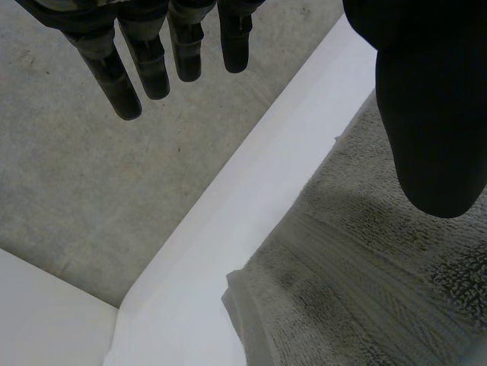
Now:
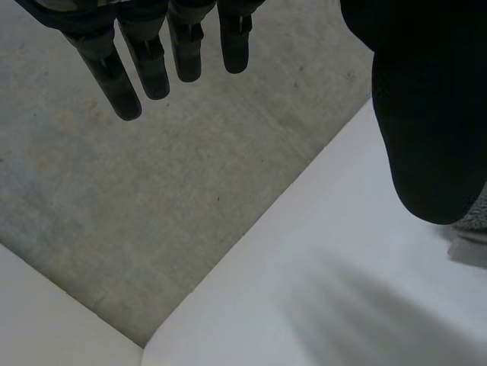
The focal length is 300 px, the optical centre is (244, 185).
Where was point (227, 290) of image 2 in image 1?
[194, 237]
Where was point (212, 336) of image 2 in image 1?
[181, 280]
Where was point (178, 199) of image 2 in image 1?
[135, 153]
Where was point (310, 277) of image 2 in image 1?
[272, 205]
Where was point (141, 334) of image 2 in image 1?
[115, 295]
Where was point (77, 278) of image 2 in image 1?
[36, 246]
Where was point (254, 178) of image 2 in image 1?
[214, 125]
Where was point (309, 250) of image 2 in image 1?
[270, 182]
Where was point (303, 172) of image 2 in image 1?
[265, 115]
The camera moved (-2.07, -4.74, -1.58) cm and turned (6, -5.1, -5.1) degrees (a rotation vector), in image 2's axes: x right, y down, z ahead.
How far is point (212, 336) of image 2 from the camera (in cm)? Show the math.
Same point in image 1: (181, 280)
Lens distortion: small
Without the rotation = (181, 280) rotated by (-6, 5.1, 5.1) degrees = (197, 309)
Disparity in y = 309 − 336 = -27 px
Pixels from centre = 309 − 185 = 124 px
Depth = (focal length × move down − pixels from centre × move ahead) ÷ disparity = (300 × (-4.74) − 124 × (-1.58)) ÷ (-27) = (-1422 − (-195.92)) ÷ (-27) = -1226.08 ÷ (-27) = 45.4 cm
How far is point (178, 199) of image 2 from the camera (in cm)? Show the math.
Same point in image 1: (135, 153)
Lens distortion: small
Without the rotation = (135, 153) rotated by (-6, 5.1, 5.1) degrees = (167, 177)
Disparity in y = 177 − 199 = -22 px
Pixels from centre = 177 − 185 = -8 px
Depth = (focal length × move down − pixels from centre × move ahead) ÷ disparity = (300 × (-4.74) − (-8) × (-1.58)) ÷ (-22) = (-1422 − 12.64) ÷ (-22) = -1434.64 ÷ (-22) = 65.2 cm
